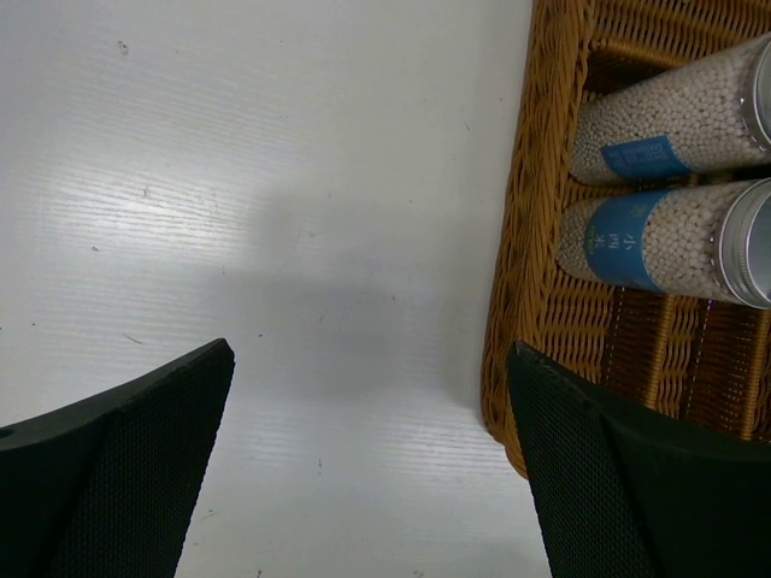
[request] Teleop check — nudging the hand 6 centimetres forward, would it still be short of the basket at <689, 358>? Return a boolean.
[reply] true
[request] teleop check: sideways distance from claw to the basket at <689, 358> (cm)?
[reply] right by 25.2
